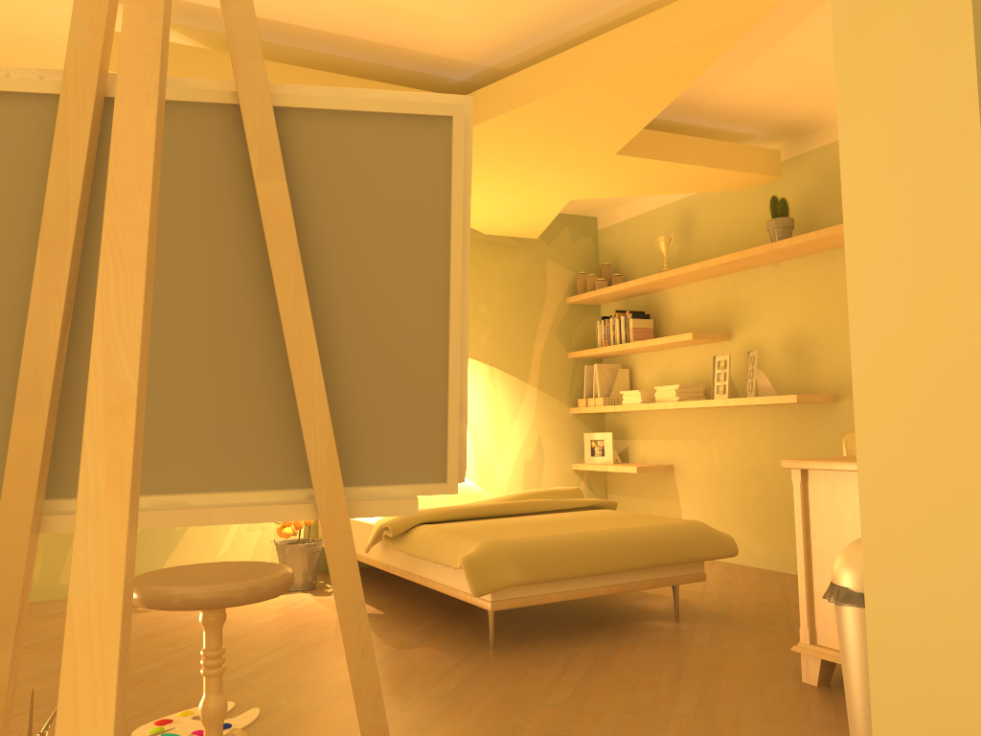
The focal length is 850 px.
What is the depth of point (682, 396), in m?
5.285
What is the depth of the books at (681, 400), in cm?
529.6
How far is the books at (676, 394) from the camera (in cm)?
530.0
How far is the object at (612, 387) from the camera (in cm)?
591.7
